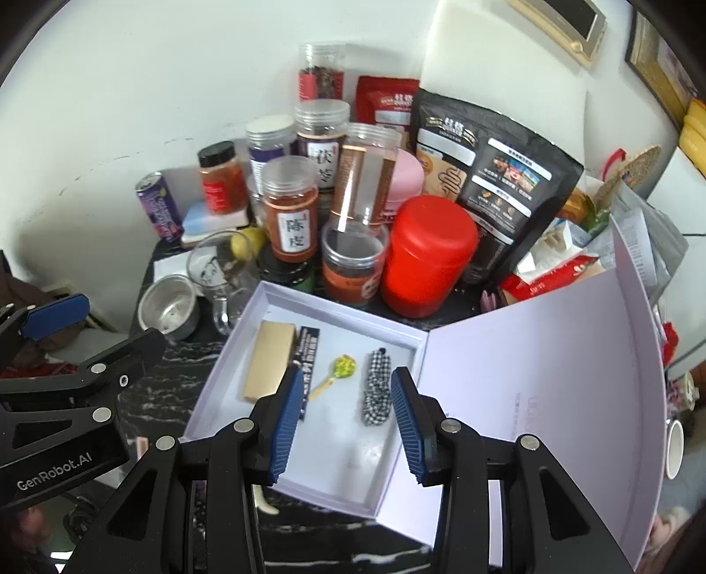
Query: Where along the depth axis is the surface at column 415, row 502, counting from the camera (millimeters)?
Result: 186 mm.
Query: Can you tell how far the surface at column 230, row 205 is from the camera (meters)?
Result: 0.379 m.
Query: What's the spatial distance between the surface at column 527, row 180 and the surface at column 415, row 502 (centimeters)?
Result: 35.8 cm.
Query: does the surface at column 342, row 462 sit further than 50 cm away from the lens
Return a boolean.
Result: False
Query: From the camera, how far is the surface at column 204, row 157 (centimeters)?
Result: 31.1 cm.
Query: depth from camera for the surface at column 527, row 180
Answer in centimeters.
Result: 24.6 cm.
